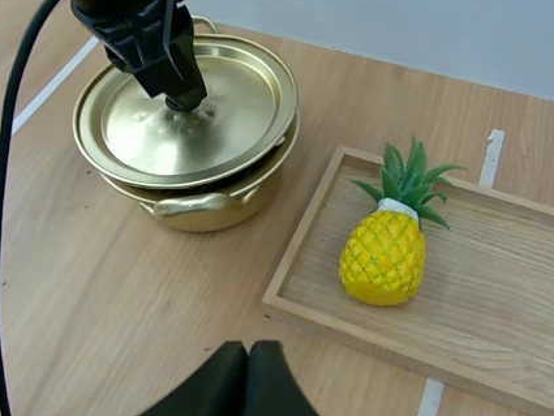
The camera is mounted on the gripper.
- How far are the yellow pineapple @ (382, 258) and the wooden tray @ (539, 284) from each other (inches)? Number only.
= 5.4
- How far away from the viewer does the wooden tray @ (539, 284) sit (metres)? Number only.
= 0.368
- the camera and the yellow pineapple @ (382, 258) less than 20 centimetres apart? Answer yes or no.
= no
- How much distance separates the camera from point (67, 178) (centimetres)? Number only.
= 47.4
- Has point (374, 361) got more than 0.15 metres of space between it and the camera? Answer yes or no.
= yes
